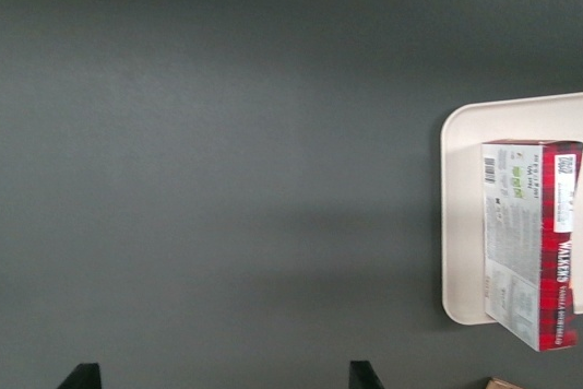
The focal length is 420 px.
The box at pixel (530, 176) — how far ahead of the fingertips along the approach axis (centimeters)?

26.2 centimeters

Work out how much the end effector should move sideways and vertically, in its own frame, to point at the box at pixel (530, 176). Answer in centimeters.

Right by 28.6 centimeters; up by 6.1 centimeters

